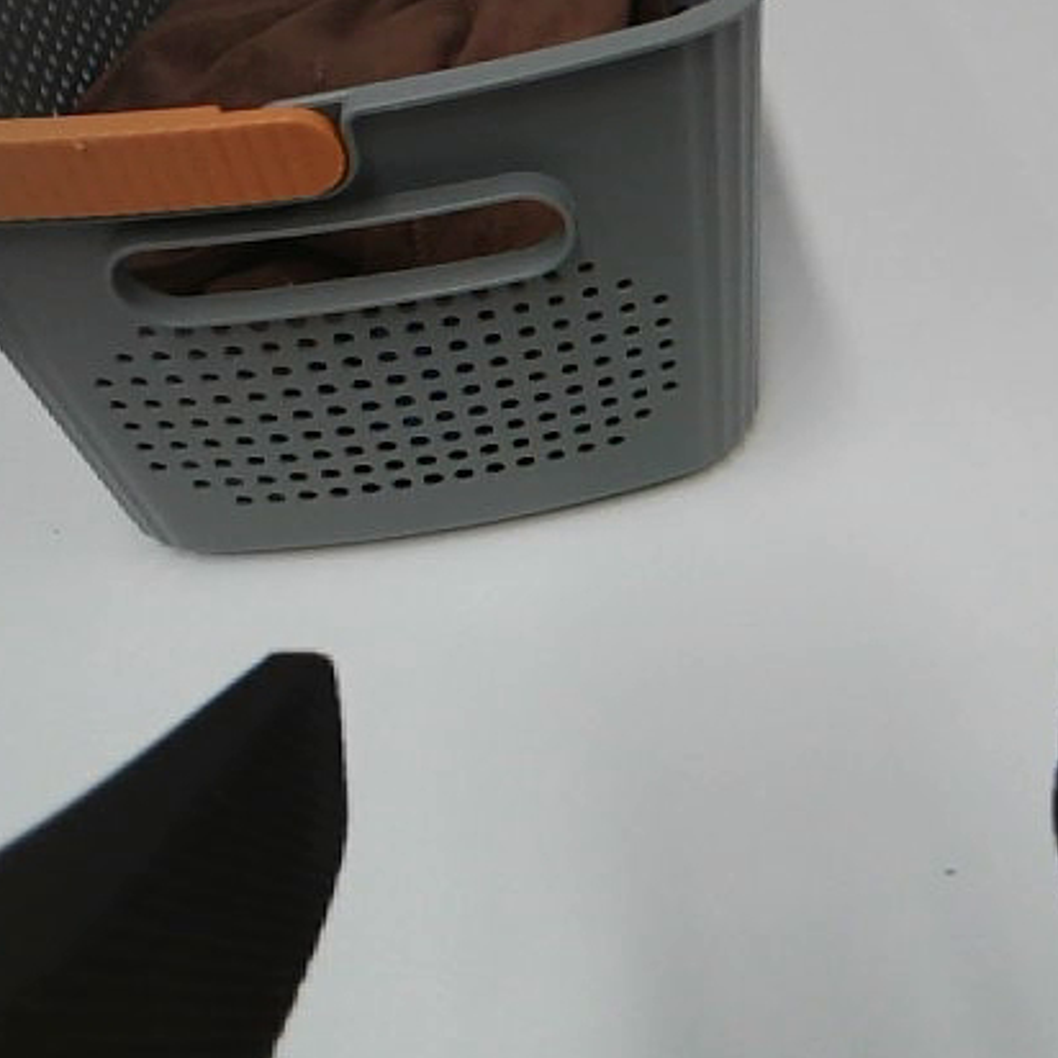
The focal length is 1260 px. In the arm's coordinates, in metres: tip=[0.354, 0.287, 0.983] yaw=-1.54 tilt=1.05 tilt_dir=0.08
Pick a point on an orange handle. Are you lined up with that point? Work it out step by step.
Orange handle: pixel (111, 163)
Where the gripper would land if lowered vertically: below the image
Error right in the image ≈ -0.143 m
Error up in the image ≈ 0.185 m
Image right, in the arm's axes = (cos(yaw), sin(yaw)) = (cos(-1.54), sin(-1.54)) = (0.031, -1.000)
Image up, in the arm's axes = (-sin(yaw), cos(yaw)) = (1.000, 0.031)
Move = error right × image right + error up × image up = -0.143 × (0.031, -1.000) + 0.185 × (1.000, 0.031) = (0.181, 0.149) m
Goal = tip + move = (0.354, 0.287) + (0.181, 0.149) = (0.535, 0.436) m
Length of the move = √(0.181² + 0.149²) = 0.234 m
Lined up (within 0.02 m)? 0.234 ≥ 0.02, so no
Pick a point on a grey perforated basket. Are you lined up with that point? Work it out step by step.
Grey perforated basket: pixel (437, 371)
Where the gripper would land if lowered vertically: below the image
Error right in the image ≈ -0.087 m
Error up in the image ≈ 0.199 m
Image right, in the arm's axes = (cos(yaw), sin(yaw)) = (cos(-1.54), sin(-1.54)) = (0.031, -1.000)
Image up, in the arm's axes = (-sin(yaw), cos(yaw)) = (1.000, 0.031)
Move = error right × image right + error up × image up = -0.087 × (0.031, -1.000) + 0.199 × (1.000, 0.031) = (0.196, 0.093) m
Goal = tip + move = (0.354, 0.287) + (0.196, 0.093) = (0.550, 0.380) m
Length of the move = √(0.196² + 0.093²) = 0.217 m
Lined up (within 0.02 m)? 0.217 ≥ 0.02, so no
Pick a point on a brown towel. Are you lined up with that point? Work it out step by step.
Brown towel: pixel (383, 8)
Where the gripper would land if lowered vertically: below the image
Error right in the image ≈ -0.129 m
Error up in the image ≈ 0.376 m
Image right, in the arm's axes = (cos(yaw), sin(yaw)) = (cos(-1.54), sin(-1.54)) = (0.031, -1.000)
Image up, in the arm's axes = (-sin(yaw), cos(yaw)) = (1.000, 0.031)
Move = error right × image right + error up × image up = -0.129 × (0.031, -1.000) + 0.376 × (1.000, 0.031) = (0.372, 0.141) m
Goal = tip + move = (0.354, 0.287) + (0.372, 0.141) = (0.726, 0.428) m
Length of the move = √(0.372² + 0.141²) = 0.398 m
Lined up (within 0.02 m)? 0.398 ≥ 0.02, so no
